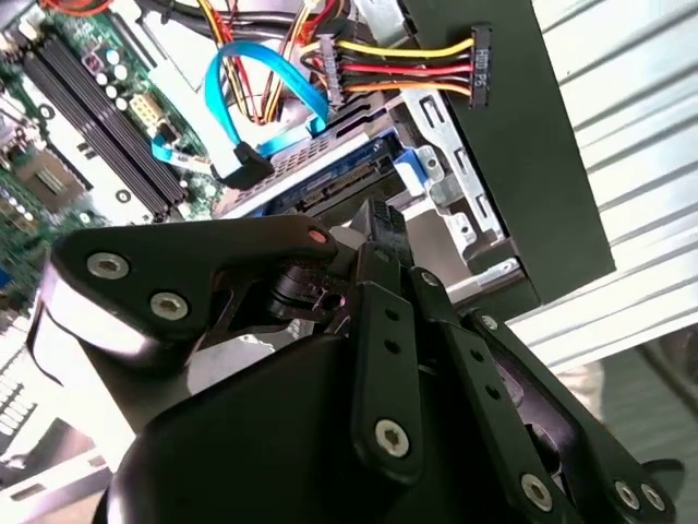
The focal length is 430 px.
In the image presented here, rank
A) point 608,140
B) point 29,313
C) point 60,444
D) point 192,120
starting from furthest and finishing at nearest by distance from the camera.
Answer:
point 29,313, point 608,140, point 60,444, point 192,120

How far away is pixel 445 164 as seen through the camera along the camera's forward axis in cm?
18.2

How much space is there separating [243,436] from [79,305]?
33 mm

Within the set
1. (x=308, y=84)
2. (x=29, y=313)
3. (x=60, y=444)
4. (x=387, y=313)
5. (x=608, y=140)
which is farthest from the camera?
(x=29, y=313)

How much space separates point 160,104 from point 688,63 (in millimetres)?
381

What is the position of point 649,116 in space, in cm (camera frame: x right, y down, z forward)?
(23.3, -11.1, 32.9)

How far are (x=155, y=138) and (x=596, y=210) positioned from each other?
25.9 cm

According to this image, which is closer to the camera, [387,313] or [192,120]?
[387,313]

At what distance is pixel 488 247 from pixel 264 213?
103mm

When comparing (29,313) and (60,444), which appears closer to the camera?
(60,444)

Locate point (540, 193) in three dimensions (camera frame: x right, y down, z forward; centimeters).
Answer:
(7.7, -2.6, 17.2)

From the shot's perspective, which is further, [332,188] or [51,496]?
[51,496]

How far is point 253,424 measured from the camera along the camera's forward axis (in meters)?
0.065

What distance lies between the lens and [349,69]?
0.477 feet

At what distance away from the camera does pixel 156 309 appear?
0.070 metres

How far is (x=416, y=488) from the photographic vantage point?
0.067 metres

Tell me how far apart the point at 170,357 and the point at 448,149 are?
5.21 inches

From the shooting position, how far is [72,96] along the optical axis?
0.295 meters

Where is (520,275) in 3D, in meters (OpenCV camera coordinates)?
(0.078, 0.007, 0.195)

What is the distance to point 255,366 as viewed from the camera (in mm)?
76

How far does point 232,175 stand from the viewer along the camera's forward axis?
0.132m

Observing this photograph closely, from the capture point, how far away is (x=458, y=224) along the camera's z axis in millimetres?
196

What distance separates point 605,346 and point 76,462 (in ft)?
1.565
